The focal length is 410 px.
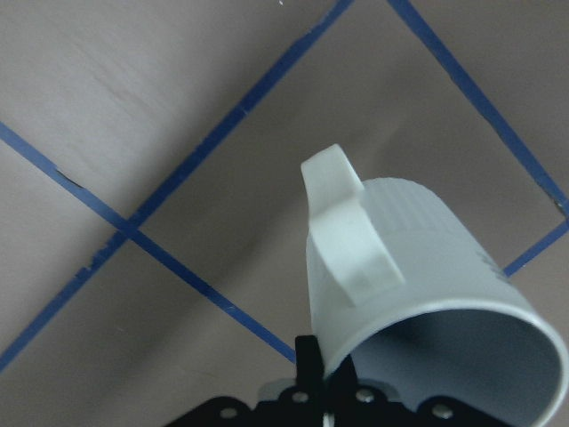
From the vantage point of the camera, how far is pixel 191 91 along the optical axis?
25.8cm

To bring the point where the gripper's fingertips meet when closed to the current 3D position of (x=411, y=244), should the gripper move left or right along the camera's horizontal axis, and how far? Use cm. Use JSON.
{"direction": "right", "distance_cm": 3.1}

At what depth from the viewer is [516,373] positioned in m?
0.15

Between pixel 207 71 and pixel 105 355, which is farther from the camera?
pixel 105 355

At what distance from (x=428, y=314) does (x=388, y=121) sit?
130mm

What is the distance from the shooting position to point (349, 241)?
0.13m

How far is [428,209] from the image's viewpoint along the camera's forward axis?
175mm

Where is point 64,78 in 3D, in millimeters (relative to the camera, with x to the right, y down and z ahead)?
(-137, -82, 250)

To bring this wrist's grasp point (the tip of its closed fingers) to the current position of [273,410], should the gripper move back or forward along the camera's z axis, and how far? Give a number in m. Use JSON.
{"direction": "back", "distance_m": 0.051}

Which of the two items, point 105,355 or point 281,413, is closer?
point 281,413

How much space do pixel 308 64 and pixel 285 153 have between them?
0.190ft

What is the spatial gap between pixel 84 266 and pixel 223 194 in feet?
0.38

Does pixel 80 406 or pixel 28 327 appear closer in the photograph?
pixel 28 327

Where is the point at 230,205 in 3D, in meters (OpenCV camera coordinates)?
(-0.040, -0.005, 0.287)

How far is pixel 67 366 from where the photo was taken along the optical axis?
32.7cm

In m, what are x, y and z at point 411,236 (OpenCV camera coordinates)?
(0.045, 0.009, 0.149)

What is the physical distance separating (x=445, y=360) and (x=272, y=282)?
15.4 centimetres

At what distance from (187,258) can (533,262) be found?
0.873 feet

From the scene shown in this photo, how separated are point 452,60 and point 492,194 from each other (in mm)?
101

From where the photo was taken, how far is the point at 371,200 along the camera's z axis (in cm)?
17.6

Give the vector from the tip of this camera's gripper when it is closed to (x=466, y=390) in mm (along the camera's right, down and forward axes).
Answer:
(60, 13, 5)

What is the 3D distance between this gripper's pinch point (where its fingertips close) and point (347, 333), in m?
0.04

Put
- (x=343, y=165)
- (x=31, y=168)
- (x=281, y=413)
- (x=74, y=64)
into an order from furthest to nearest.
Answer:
(x=31, y=168) → (x=74, y=64) → (x=343, y=165) → (x=281, y=413)

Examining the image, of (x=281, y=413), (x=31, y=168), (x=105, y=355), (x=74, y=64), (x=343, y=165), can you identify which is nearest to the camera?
(x=281, y=413)

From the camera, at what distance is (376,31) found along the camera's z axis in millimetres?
252

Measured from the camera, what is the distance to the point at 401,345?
19.7 cm

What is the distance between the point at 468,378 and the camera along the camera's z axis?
6.63 inches
